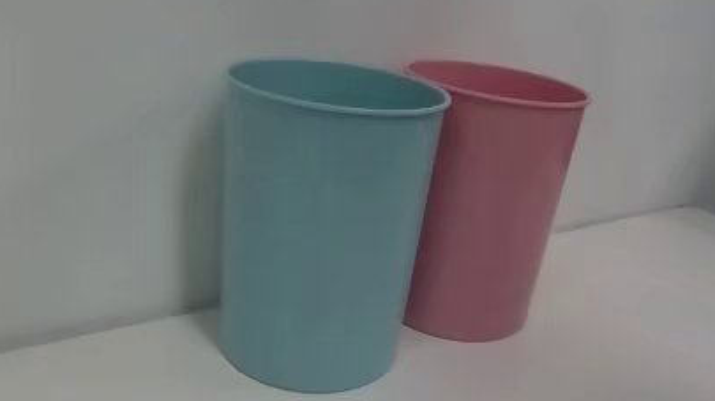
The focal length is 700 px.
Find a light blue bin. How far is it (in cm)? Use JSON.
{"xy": [323, 195], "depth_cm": 44.2}
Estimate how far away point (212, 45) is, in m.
0.516
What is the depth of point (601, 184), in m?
0.901
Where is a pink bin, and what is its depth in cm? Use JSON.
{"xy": [502, 159], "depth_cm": 53.7}
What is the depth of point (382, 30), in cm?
60.3
